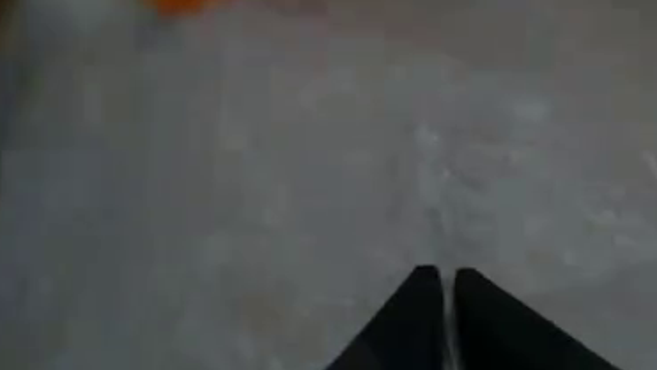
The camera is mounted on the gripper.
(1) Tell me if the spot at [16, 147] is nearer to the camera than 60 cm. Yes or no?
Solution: Yes
